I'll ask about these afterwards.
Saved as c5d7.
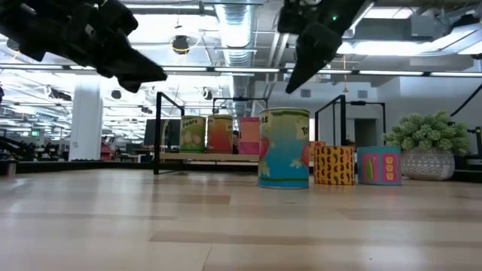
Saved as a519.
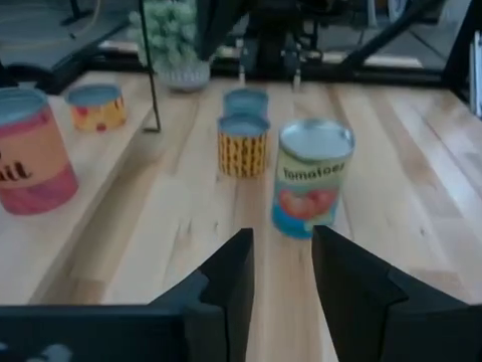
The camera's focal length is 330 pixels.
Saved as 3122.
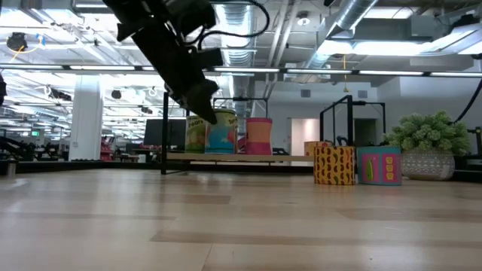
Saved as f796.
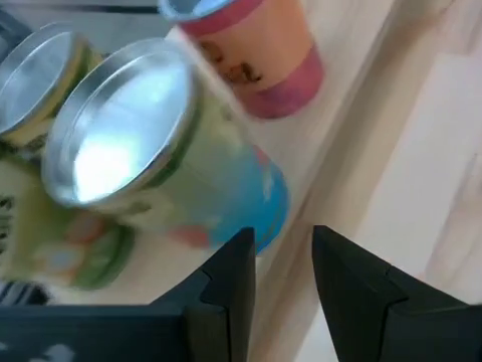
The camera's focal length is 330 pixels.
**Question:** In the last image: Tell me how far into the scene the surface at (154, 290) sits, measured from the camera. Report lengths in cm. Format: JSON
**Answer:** {"estimate_cm": 19.8}

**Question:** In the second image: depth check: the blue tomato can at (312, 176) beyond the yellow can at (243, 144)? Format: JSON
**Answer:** {"estimate": false}

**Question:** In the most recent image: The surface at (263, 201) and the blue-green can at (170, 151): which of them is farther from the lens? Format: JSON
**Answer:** {"estimate": "surface at (263, 201)"}

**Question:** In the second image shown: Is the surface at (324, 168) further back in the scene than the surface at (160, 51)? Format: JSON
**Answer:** {"estimate": false}

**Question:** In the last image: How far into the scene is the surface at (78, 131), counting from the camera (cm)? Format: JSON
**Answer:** {"estimate_cm": 13.2}

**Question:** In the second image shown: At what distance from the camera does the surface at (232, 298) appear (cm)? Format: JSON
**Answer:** {"estimate_cm": 6.2}

